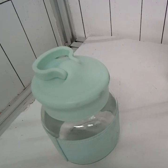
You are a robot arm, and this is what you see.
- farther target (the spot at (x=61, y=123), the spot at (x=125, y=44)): The spot at (x=125, y=44).
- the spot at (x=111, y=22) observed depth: 41.5 cm.
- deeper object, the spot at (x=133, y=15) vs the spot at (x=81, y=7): The spot at (x=81, y=7).
